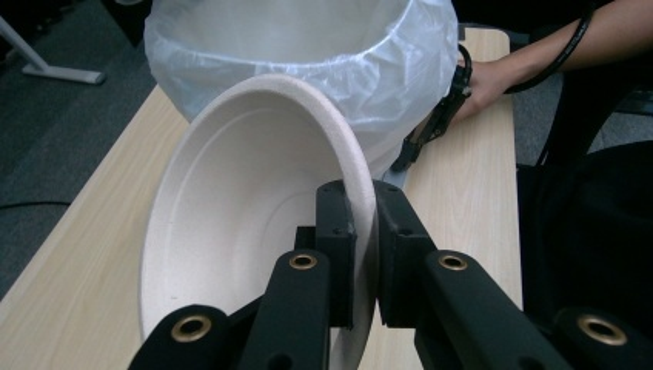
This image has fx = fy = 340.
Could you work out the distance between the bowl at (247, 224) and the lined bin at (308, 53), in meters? 0.277 meters
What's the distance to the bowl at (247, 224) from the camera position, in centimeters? 19.9 centimeters
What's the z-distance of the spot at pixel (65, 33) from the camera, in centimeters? 200.2 centimeters
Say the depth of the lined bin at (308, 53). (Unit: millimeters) 406 millimeters
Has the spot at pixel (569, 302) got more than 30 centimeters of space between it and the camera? yep
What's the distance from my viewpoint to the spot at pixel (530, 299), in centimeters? 40.9 centimeters
